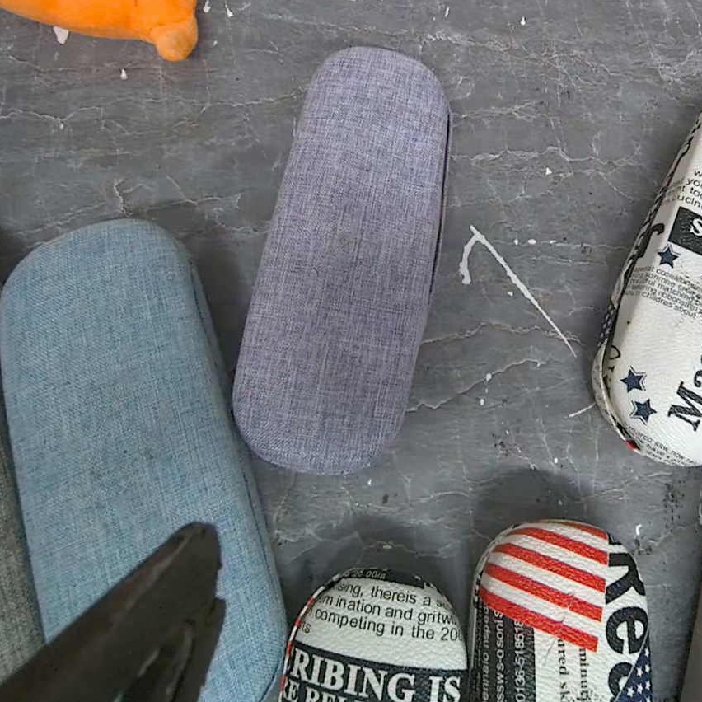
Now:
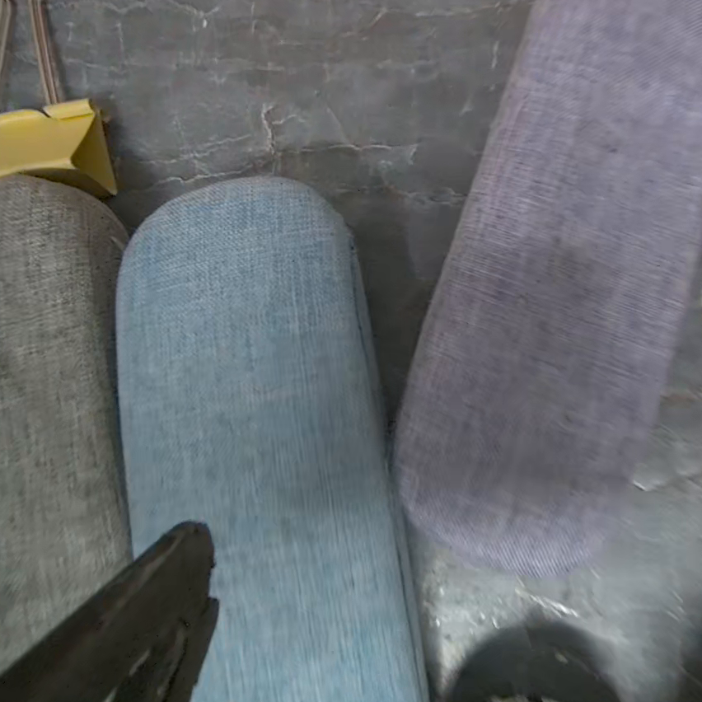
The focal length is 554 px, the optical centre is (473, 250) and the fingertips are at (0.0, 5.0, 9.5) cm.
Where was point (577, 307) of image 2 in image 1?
[353, 271]
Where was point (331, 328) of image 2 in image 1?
[176, 312]
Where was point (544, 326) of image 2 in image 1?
[331, 286]
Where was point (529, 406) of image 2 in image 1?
[326, 341]
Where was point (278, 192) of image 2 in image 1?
[129, 227]
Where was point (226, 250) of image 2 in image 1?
[90, 269]
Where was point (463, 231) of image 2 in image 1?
[271, 234]
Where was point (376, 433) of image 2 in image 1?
[217, 381]
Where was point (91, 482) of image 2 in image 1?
out of view
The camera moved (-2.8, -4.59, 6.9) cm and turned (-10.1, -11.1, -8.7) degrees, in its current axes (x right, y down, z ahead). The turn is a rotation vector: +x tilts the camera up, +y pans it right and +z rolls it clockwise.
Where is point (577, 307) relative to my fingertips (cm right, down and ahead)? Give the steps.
Same point in image 1: (353, 271)
Lens distortion: small
With the camera's turn undone = (353, 271) rotated by (10.1, 11.1, 8.7) degrees = (467, 163)
Disparity in y = 163 - 307 = -144 px
Pixels from centre = 163 - 250 = -87 px
Depth = (focal length * move down - pixels from centre * move ahead) / disparity = (554 * (-4.59) - (-87) * 6.9) / (-144) = (-2542.86 - (-600.3)) / (-144) = -1942.56 / (-144) = 13.5 cm
Right of the camera = (x - centre x) * depth / focal length = (577 - 473) * 13.5 / 554 = 2.5 cm
Down from the camera = (y - centre y) * depth / focal length = (307 - 250) * 13.5 / 554 = 1.4 cm
Offset = (right, down, depth) - fingertips = (2.5, 1.4, 13.5) - (0.0, 5.0, 9.5) = (2.5, -3.6, 4.0) cm
Between the fingers? no
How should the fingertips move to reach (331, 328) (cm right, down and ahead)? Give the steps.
Same point in image 1: (176, 312)
Lens distortion: small
With the camera's turn undone = (176, 312) rotated by (10.1, 11.1, 8.7) degrees = (304, 179)
Disparity in y = 179 - 328 = -149 px
Pixels from centre = 179 - 250 = -71 px
Depth = (focal length * move down - pixels from centre * move ahead) / disparity = (554 * (-4.59) - (-71) * 6.9) / (-149) = (-2542.86 - (-489.9)) / (-149) = -2052.96 / (-149) = 13.8 cm
Right of the camera = (x - centre x) * depth / focal length = (331 - 473) * 13.8 / 554 = -3.5 cm
Down from the camera = (y - centre y) * depth / focal length = (328 - 250) * 13.8 / 554 = 1.9 cm
Offset = (right, down, depth) - fingertips = (-3.5, 1.9, 13.8) - (0.0, 5.0, 9.5) = (-3.5, -3.1, 4.3) cm
Between the fingers? no
